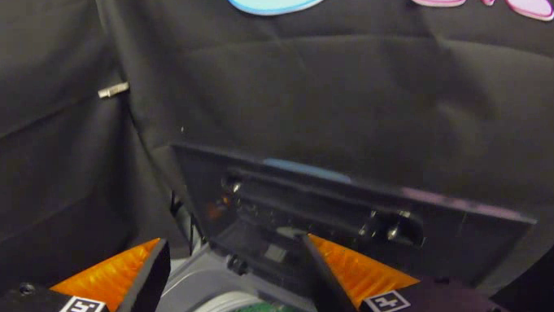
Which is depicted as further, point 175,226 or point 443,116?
point 175,226

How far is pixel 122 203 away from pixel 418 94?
100.5cm

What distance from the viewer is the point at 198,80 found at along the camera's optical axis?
26.50 inches

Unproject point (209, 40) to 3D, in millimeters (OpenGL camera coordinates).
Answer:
(-159, 327, -584)

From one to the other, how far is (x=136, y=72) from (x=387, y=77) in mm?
724

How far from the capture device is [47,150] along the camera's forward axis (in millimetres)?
596

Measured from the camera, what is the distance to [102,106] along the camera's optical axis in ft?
2.393

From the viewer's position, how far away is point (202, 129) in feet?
2.551

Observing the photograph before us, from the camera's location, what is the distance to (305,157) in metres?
0.669

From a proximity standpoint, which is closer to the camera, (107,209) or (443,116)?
(443,116)

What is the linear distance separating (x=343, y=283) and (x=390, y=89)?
47.1 centimetres

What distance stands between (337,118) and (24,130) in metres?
0.870

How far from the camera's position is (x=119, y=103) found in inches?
30.39

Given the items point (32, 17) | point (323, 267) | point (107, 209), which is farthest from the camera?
point (107, 209)

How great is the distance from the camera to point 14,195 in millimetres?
506

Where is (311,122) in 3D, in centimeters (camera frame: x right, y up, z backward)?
(8.1, 8.6, -60.4)

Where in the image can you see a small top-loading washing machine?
[195, 289]

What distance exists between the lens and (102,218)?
31.52 inches
